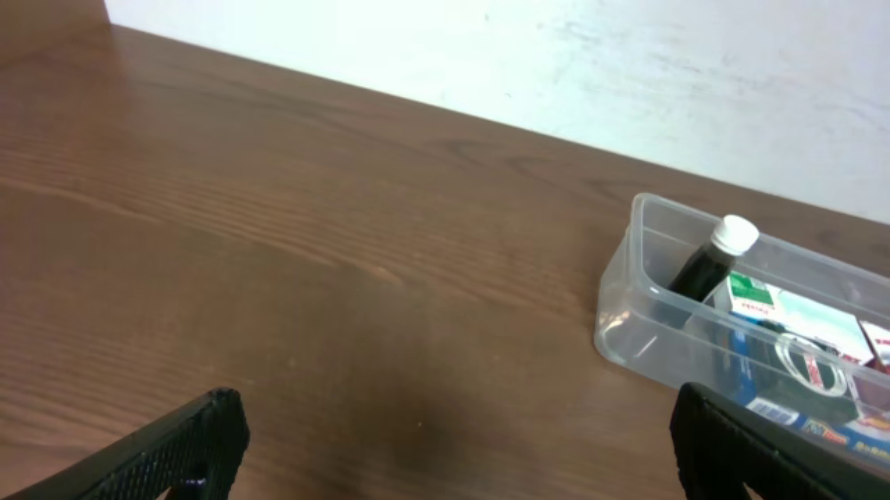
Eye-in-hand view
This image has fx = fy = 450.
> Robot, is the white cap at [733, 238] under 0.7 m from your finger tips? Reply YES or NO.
YES
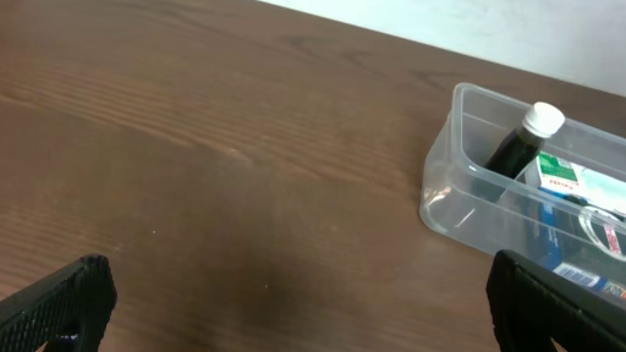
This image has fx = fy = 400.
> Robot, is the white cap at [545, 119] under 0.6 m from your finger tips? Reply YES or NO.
YES
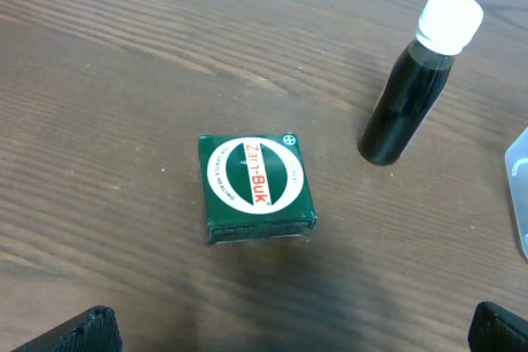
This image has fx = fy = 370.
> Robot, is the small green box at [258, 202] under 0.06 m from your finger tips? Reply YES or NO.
NO
